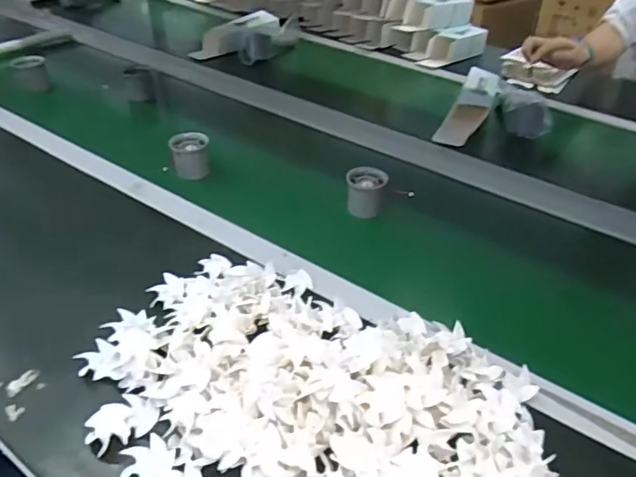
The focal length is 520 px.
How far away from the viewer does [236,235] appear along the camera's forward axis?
67.4 centimetres

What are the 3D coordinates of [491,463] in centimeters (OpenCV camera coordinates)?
(13.5, 17.4, 39.3)

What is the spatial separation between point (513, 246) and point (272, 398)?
51.6 cm

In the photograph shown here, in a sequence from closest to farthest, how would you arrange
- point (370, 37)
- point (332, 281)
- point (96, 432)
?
point (96, 432), point (332, 281), point (370, 37)

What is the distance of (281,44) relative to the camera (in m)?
1.250

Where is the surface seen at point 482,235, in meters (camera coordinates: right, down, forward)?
(0.266, -0.005, 0.822)

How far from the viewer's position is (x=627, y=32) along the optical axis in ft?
3.557

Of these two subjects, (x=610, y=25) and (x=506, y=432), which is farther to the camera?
(x=610, y=25)

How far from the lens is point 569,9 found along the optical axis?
2.188 metres

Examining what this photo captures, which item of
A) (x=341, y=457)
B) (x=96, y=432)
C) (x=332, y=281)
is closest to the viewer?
(x=341, y=457)

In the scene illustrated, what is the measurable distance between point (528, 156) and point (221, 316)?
2.194 ft

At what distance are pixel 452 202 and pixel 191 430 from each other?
1.835 feet

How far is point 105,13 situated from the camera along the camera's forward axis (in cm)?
150.6

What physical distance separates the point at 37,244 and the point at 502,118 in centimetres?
77.9

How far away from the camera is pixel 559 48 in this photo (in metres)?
0.872

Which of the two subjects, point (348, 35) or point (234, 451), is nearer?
point (234, 451)

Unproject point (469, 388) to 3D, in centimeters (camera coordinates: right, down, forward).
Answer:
(13.6, 13.5, 45.7)

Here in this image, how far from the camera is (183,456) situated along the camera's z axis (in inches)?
17.13

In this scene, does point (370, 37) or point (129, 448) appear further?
point (370, 37)

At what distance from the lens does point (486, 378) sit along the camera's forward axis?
0.475m

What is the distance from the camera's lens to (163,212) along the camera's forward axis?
2.330 feet

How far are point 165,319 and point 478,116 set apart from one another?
68.1 centimetres

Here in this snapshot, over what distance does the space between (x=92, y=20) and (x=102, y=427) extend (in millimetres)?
1357
